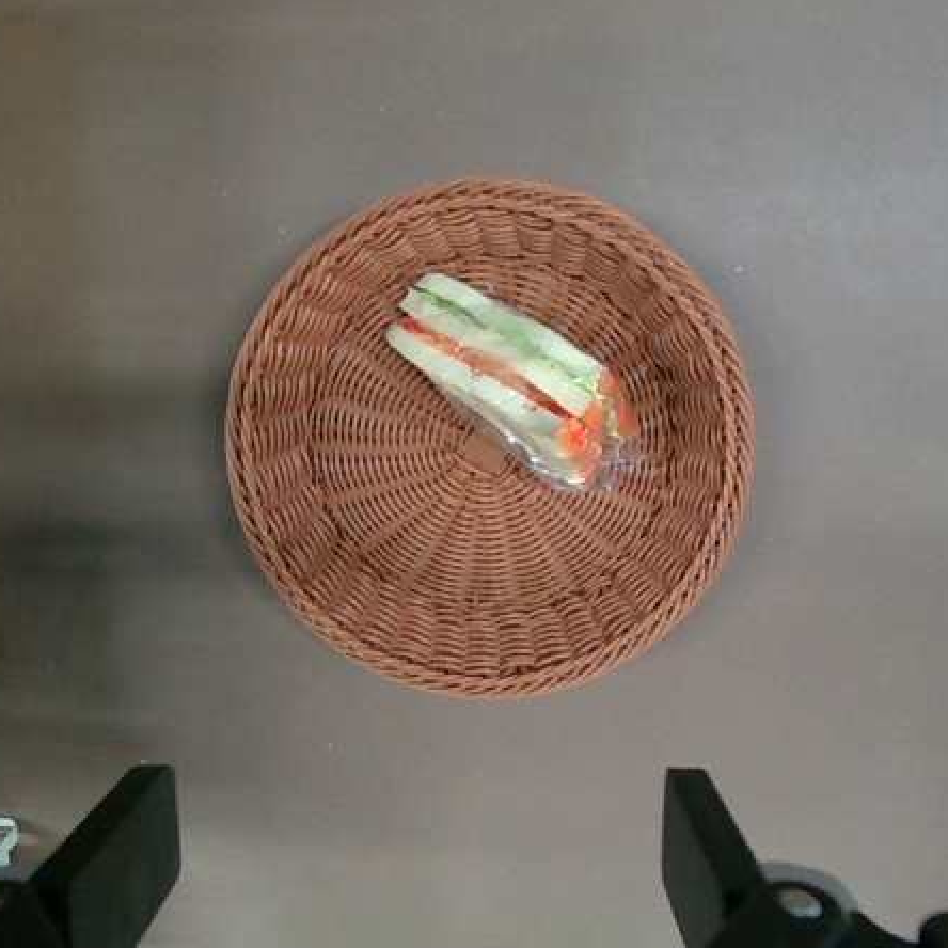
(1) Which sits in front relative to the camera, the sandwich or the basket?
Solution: The sandwich
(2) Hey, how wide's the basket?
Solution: About 0.295 m
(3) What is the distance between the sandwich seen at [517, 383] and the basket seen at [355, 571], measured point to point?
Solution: About 0.190 m
